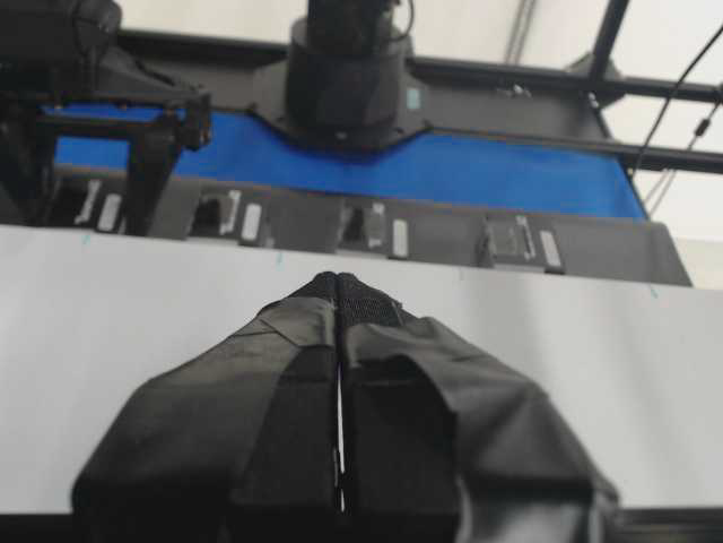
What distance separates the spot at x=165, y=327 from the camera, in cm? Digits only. 34.5
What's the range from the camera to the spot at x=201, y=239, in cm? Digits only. 47.0
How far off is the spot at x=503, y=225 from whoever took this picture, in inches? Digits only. 20.4
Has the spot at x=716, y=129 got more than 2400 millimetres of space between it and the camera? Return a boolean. false
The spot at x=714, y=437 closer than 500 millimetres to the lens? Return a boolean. true
